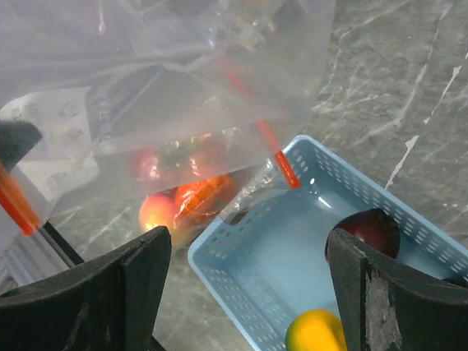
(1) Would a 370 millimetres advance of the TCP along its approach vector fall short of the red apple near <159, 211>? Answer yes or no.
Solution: No
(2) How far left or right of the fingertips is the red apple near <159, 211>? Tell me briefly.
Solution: Maybe 136 millimetres left.
